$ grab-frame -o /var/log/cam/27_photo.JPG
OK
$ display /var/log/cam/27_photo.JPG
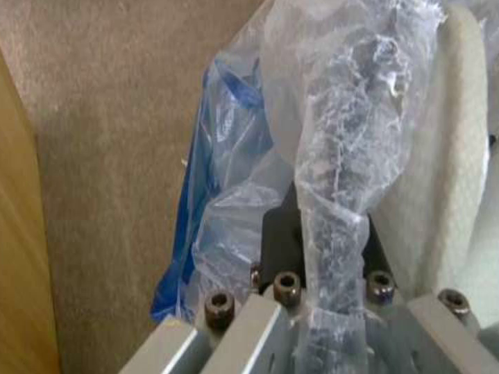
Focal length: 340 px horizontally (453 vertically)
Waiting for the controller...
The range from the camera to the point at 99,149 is 47.1 centimeters.
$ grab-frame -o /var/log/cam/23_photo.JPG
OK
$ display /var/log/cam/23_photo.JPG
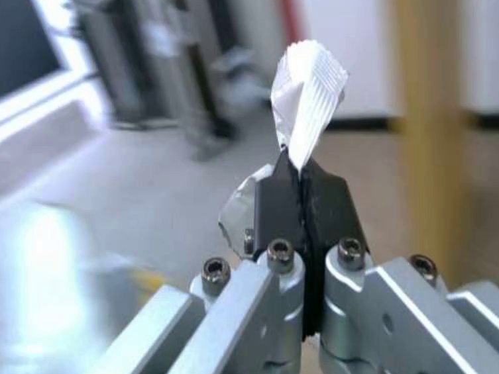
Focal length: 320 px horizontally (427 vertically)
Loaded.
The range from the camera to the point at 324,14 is 104.3 centimeters.
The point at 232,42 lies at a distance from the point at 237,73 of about 16.1 centimeters.
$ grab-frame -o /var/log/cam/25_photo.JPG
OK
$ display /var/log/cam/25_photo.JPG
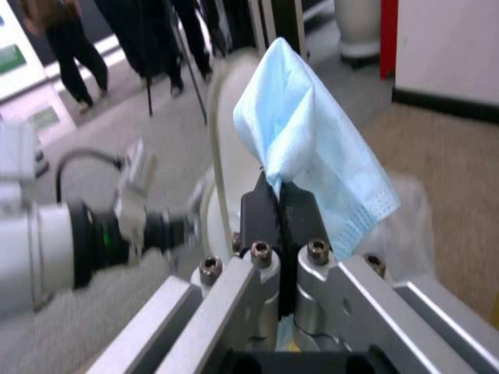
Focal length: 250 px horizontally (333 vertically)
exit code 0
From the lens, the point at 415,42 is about 89.2 centimeters away.
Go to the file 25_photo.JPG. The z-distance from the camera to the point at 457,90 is 83.5 centimeters.
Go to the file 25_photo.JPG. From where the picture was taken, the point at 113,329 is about 71.8 centimeters away.
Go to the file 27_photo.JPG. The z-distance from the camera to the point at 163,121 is 50.7 centimeters.
